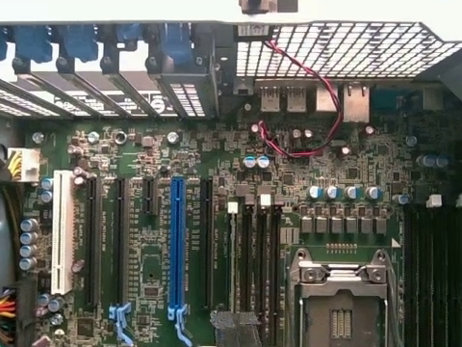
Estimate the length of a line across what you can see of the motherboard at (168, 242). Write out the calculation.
Real span ≈ 27.2 cm
Edges: (25, 248), (404, 233)
Span in pixels = √((404 - 25)² + (248 - 233)²) = 379 px
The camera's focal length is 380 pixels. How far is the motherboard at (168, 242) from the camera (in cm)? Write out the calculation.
Depth = focal length · real span / span in pixels = 380 · 27.2 / 379 = 27.3 cm
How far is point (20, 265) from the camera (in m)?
0.271
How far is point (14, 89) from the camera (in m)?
0.200
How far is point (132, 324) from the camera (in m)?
0.275
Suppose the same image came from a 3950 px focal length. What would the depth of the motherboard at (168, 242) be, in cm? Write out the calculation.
Depth = focal length · real span / span in pixels = 3950 · 27.2 / 379 = 283.5 cm
